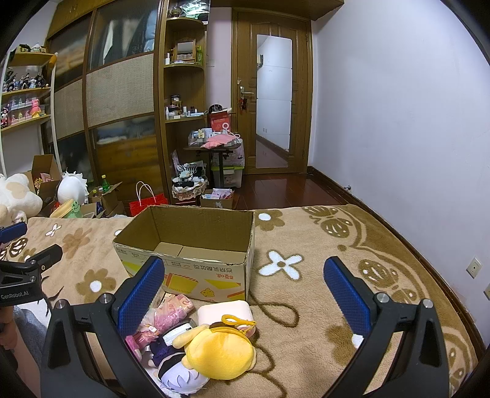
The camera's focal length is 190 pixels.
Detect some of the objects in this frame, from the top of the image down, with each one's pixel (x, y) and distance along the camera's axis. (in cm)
wooden door: [286, 151]; 214.8 cm
clear plastic storage bin: [232, 175]; 170.2 cm
cardboard box: [109, 200]; 106.4 cm
cardboard box: [228, 203]; 138.4 cm
red gift bag: [136, 207]; 93.1 cm
cardboard box: [119, 209]; 120.4 cm
cardboard box: [88, 211]; 84.9 cm
cardboard box: [207, 254]; 40.8 cm
pink plastic package: [156, 321]; 23.2 cm
yellow plush toy: [221, 351]; 17.0 cm

